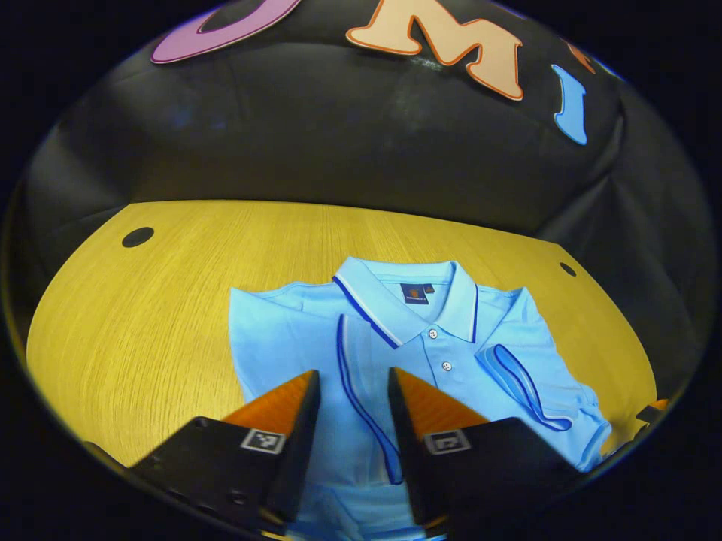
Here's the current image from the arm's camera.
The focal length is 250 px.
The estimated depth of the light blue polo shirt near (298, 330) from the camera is 0.182 meters.
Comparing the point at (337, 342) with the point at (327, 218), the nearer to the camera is the point at (337, 342).
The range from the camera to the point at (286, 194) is 0.365 meters.
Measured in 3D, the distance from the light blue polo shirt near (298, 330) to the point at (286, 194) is 0.277 meters.
